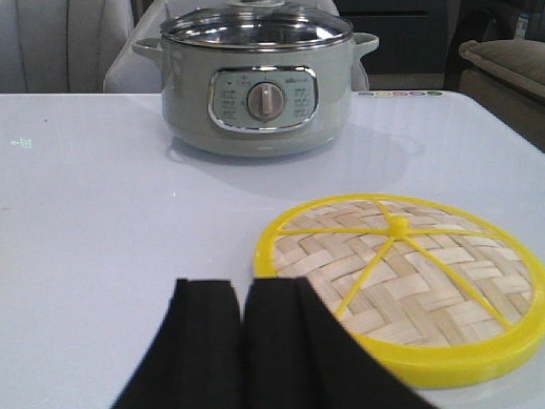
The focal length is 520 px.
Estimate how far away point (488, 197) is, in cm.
54.1
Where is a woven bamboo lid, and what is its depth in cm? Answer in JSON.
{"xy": [408, 278], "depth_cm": 36.2}
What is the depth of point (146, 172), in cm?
59.8
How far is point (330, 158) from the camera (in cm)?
63.1
